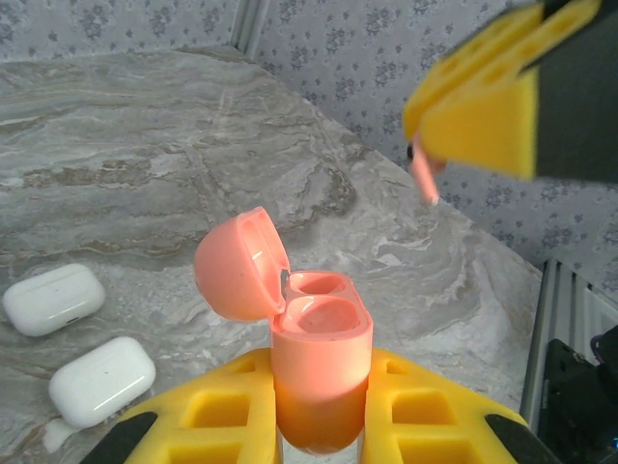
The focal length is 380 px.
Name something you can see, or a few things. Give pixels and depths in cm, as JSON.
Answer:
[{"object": "case", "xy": [319, 333], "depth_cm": 7.1}]

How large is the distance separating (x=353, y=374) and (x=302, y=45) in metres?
0.776

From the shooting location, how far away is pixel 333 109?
2.504 ft

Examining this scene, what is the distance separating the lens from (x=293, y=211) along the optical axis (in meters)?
0.470

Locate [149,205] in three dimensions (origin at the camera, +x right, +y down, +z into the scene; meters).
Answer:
(-0.170, -0.028, 0.390)

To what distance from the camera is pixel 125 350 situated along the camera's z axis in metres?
0.265

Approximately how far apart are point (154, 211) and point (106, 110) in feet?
0.584

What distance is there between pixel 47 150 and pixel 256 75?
0.405 metres

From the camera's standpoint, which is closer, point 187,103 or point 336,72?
point 187,103

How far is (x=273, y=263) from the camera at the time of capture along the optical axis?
8.0 cm

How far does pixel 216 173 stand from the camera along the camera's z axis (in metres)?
0.465

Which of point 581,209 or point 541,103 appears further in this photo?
point 581,209

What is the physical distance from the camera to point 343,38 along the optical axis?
2.271ft

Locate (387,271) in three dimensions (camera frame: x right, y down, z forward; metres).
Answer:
(0.090, 0.047, 0.464)

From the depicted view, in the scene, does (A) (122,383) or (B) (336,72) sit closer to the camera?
(A) (122,383)

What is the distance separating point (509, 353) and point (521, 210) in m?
0.304

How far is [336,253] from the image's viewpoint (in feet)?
1.473

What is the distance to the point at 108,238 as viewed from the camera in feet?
1.128
